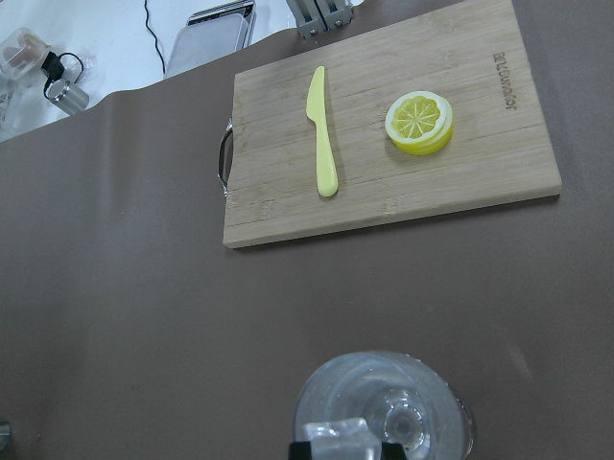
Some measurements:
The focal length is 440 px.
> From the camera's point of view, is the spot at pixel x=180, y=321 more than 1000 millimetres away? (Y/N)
N
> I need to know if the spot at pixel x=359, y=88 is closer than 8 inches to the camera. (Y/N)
N
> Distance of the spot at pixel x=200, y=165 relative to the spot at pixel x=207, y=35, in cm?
33.4 centimetres
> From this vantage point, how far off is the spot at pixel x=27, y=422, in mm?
516 millimetres
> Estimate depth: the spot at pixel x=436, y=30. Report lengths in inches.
18.8 inches
